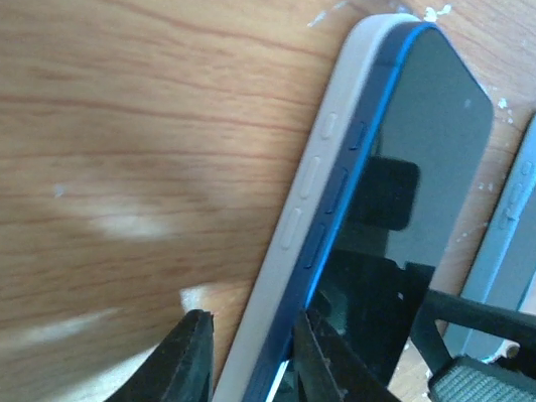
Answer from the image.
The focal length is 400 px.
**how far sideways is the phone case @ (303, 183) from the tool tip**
right by 1.3 cm

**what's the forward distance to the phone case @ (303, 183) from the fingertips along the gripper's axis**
2.2 cm

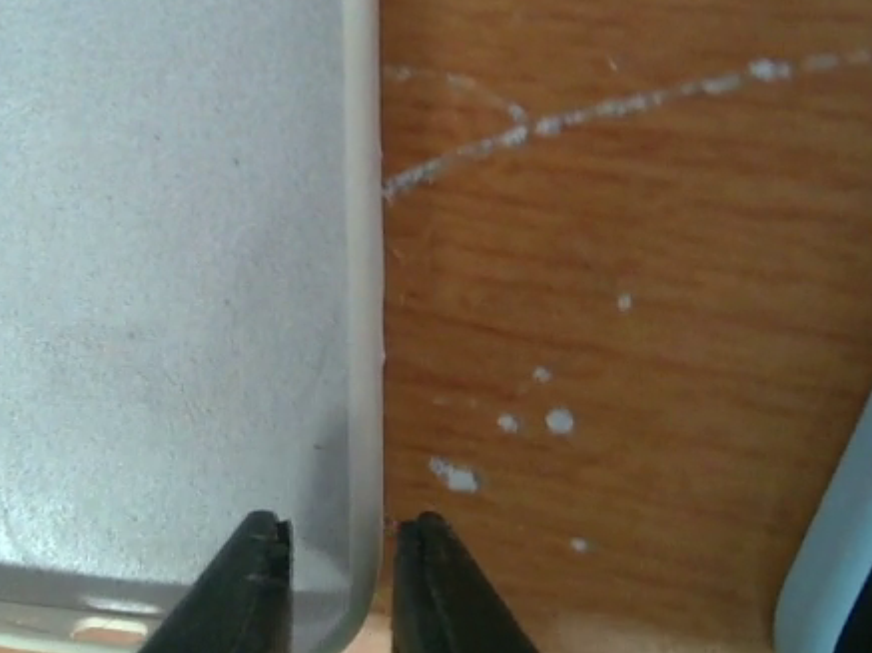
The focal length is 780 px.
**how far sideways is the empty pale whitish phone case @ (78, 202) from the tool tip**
left by 3.7 cm

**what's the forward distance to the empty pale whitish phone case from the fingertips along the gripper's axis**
2.8 cm

